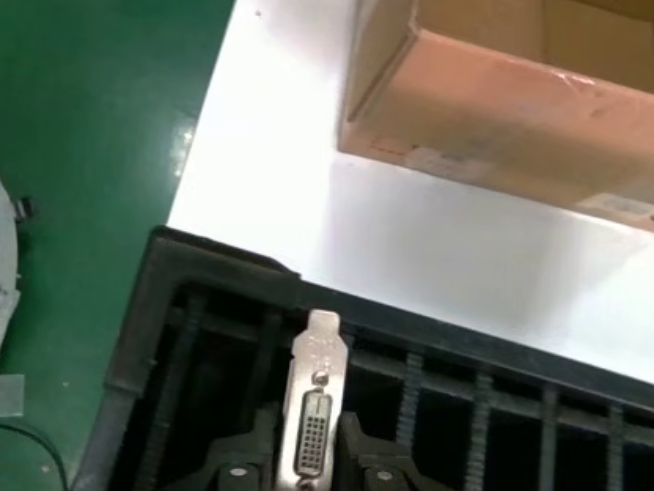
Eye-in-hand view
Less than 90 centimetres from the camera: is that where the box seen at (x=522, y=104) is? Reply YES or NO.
YES.
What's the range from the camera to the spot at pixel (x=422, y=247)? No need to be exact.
~49 centimetres.
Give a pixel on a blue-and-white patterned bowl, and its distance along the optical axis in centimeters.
Can't see any blue-and-white patterned bowl.
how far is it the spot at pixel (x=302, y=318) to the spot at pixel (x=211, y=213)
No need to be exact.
~16 centimetres.
